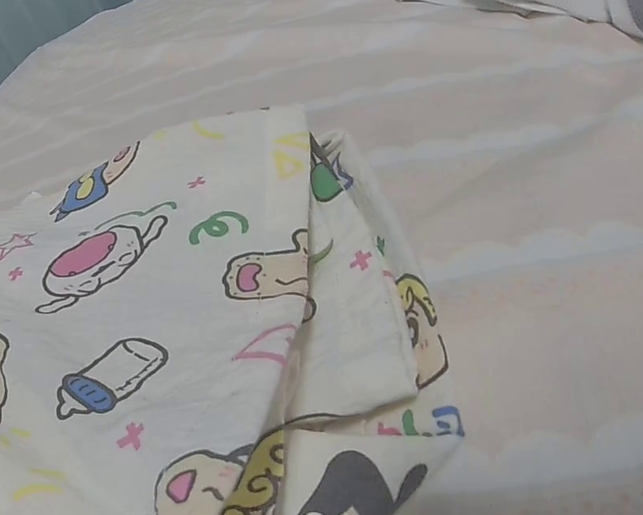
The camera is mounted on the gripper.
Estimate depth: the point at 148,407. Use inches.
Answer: 4 in from the camera.
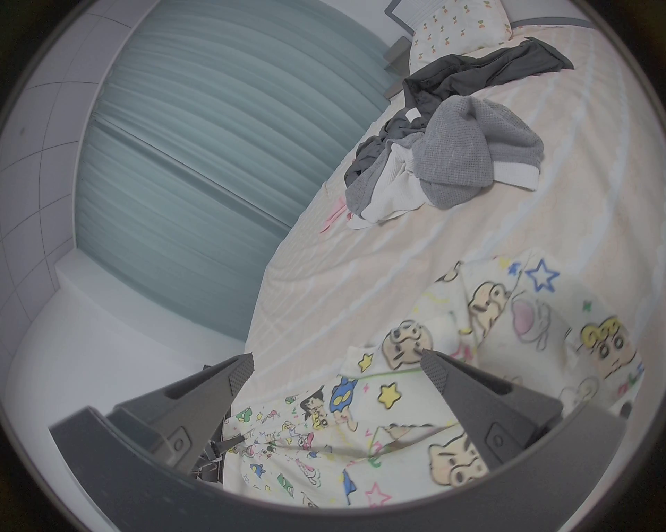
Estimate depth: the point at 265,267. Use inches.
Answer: 64 in from the camera.
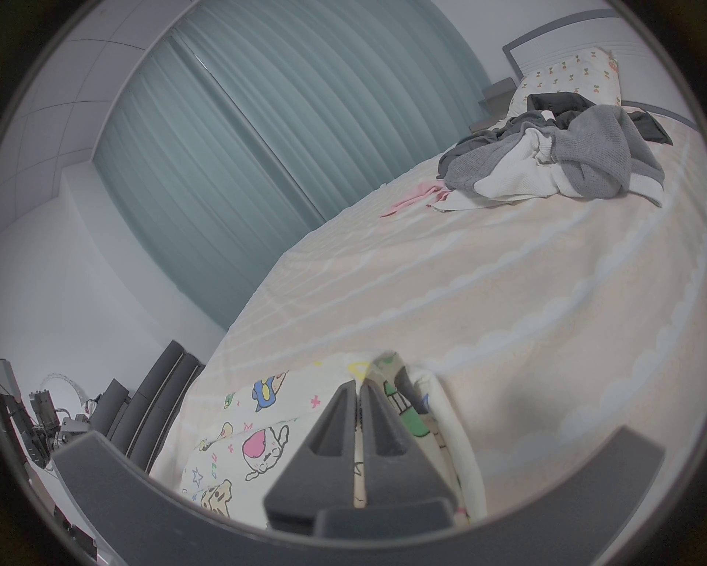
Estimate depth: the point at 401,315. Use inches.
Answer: 8 in from the camera.
